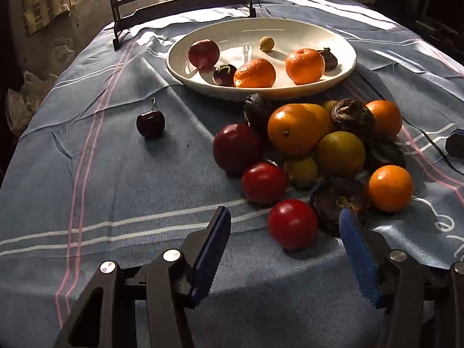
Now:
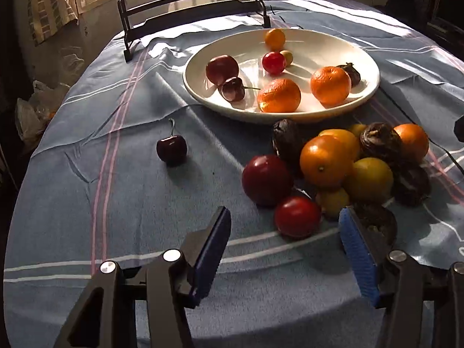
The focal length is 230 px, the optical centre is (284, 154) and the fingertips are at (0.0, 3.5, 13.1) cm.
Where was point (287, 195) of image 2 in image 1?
[255, 162]
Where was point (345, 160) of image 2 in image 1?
[313, 130]
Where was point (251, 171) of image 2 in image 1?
[221, 139]
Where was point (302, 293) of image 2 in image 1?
[267, 258]
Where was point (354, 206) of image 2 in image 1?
[323, 176]
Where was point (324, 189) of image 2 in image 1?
[292, 157]
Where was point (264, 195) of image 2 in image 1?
[233, 163]
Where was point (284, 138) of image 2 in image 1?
[254, 108]
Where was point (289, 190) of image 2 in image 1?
[258, 159]
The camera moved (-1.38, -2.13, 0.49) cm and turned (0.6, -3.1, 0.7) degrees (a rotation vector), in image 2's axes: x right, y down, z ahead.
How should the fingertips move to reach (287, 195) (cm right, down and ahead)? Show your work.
In image 1: (255, 162)
Lens distortion: small
Without the rotation = (255, 162) rotated by (-0.6, 3.1, -0.7) degrees = (268, 165)
Shift in y = 165 - 195 = -30 px
Pixels from centre = 165 - 154 = 11 px
Depth = (focal length * move down - pixels from centre * move ahead) / shift = (230 * (-2.13) - 11 * 0.49) / (-30) = (-489.9 - 5.39) / (-30) = -495.29 / (-30) = 16.5 cm
Right of the camera = (x - centre x) * depth / focal length = (287 - 284) * 16.5 / 230 = 0.2 cm
Down from the camera = (y - centre y) * depth / focal length = (195 - 154) * 16.5 / 230 = 2.9 cm
From the fingertips = (right, down, depth) - fingertips = (0.2, 2.9, 16.5) - (0.0, 3.5, 13.1) = (0.2, -0.6, 3.4) cm
Between the fingers? no
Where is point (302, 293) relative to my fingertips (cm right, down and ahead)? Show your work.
In image 1: (267, 258)
Lens distortion: too large to triangulate
Depth: about 12.4 cm
Right of the camera: about 1.1 cm
Down from the camera: about 8.7 cm
From the fingertips = (right, down, depth) - fingertips = (1.1, 8.7, 12.4) - (0.0, 3.5, 13.1) = (1.1, 5.2, -0.7) cm
Between the fingers? no
